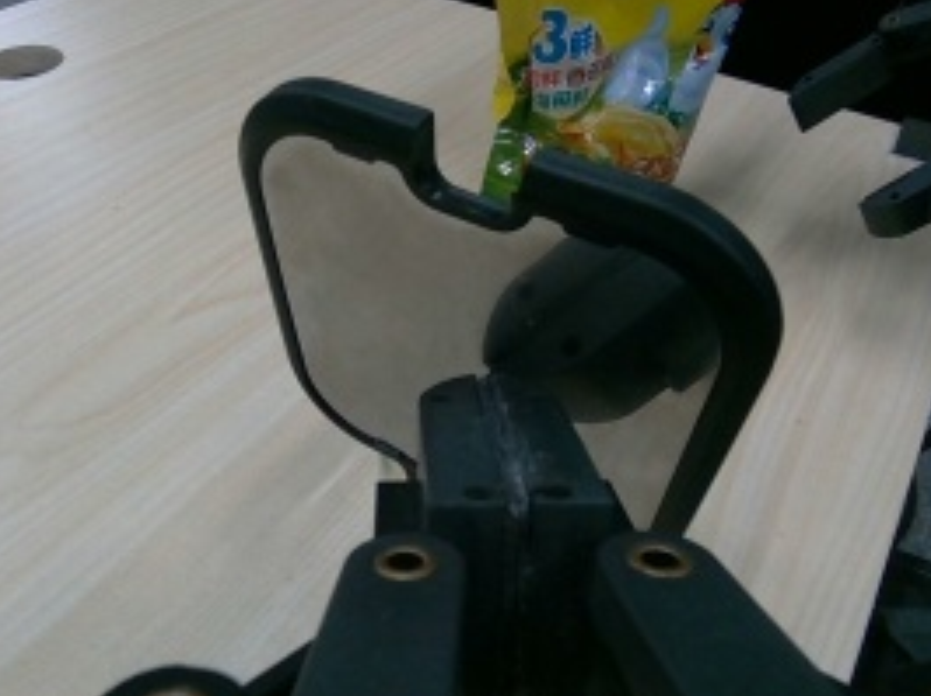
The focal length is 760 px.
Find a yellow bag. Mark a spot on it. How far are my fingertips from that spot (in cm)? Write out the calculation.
Where the fingertips would meet: pixel (492, 428), depth ≈ 11.2 cm
Yellow bag: pixel (617, 29), depth ≈ 29.3 cm
Ahead = object depth − fingertip depth = 29.3 − 11.2 = 18.1 cm
Right of the fingertips ≈ 6.6 cm
Down from the fingertips ≈ -14.4 cm
Distance = √(ahead² + right² + down²) = √(18.1² + 6.6² + (-14.4)²) = 24.1 cm
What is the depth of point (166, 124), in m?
0.415
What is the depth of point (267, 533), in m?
0.234
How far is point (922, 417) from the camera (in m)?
0.272
